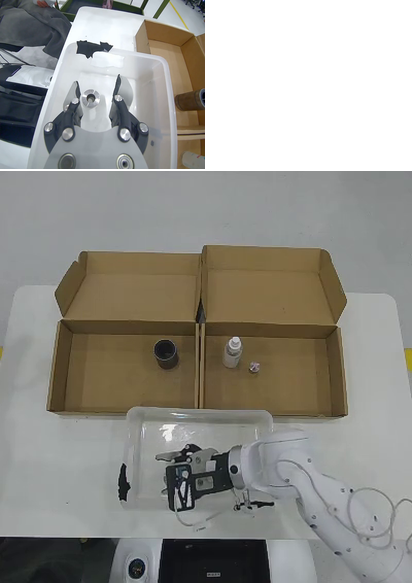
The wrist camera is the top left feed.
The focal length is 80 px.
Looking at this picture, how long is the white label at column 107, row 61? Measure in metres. My estimate is 0.071 metres.
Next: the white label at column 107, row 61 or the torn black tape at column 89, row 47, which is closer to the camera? The torn black tape is nearer.
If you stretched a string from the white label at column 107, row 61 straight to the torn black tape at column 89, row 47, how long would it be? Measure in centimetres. roughly 5.0 centimetres
